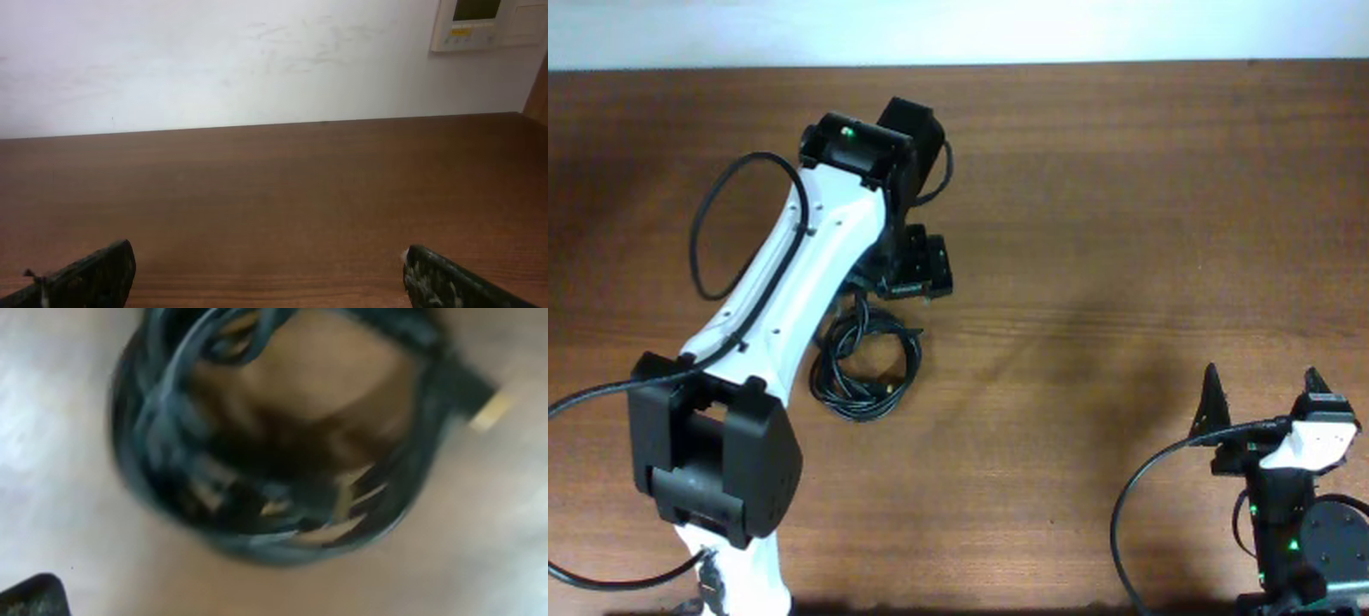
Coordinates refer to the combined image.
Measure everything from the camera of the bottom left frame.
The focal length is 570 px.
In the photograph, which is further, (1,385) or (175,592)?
(175,592)

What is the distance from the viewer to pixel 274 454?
0.247 m

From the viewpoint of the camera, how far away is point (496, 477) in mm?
229

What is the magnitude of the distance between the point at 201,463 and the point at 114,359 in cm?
5.6

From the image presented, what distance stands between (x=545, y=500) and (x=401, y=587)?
8.1cm

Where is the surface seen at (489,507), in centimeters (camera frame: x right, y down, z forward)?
(9.4, 2.0, 23.8)

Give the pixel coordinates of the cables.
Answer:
(267,382)

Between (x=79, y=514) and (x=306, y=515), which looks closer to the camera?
(x=306, y=515)

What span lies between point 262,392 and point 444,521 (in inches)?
3.87

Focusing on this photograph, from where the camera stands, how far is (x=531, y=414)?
21.1 cm

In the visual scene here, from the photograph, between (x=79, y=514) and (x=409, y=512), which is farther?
(x=79, y=514)

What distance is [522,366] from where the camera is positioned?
201mm

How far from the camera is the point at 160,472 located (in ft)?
0.789

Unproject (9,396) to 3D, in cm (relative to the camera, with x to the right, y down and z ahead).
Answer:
(-11.3, -2.9, 26.0)

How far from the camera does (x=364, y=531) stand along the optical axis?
9.84 inches

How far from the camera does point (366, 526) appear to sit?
0.249 metres

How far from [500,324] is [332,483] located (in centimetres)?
9.5

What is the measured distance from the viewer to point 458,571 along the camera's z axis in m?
0.260
